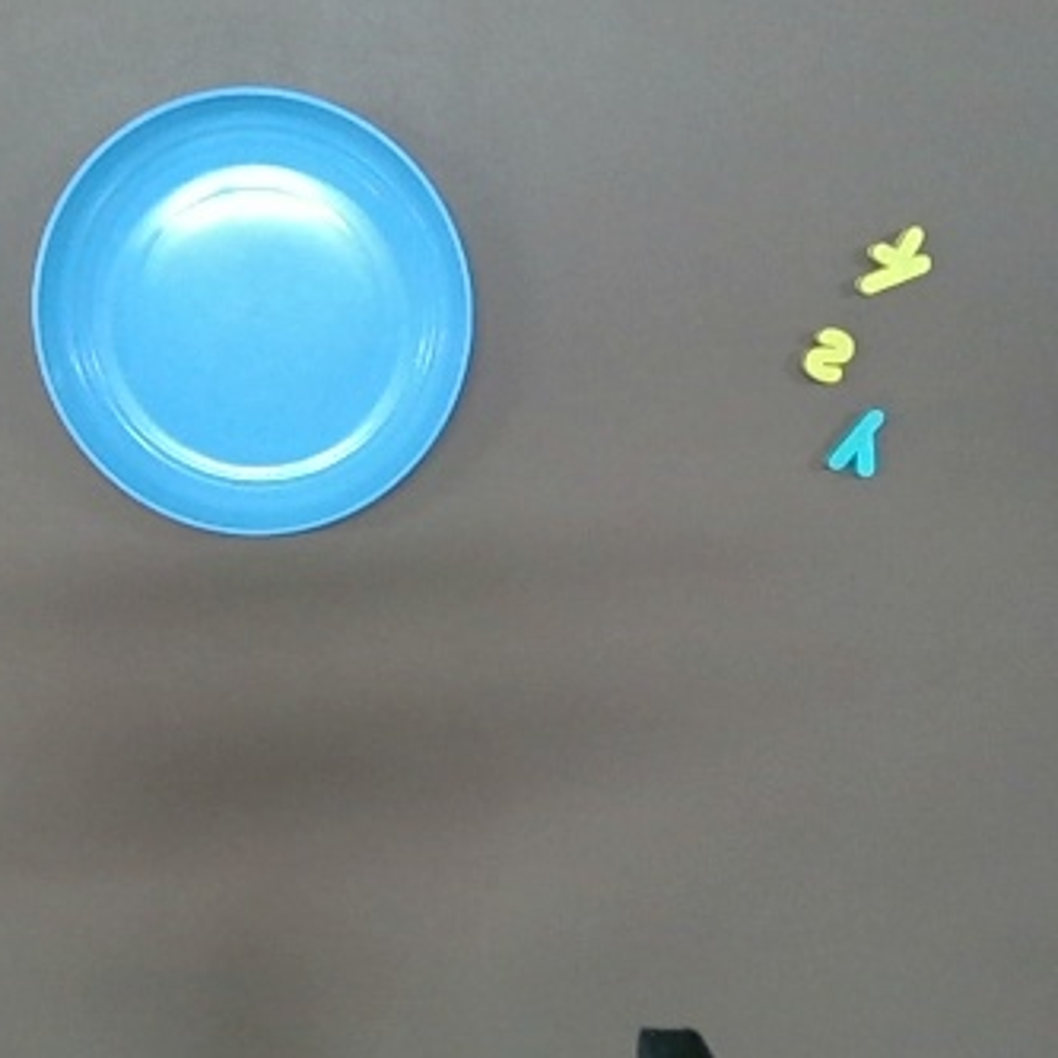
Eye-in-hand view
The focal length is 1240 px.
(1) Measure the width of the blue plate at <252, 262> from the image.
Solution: I'd put it at 7.8 in.
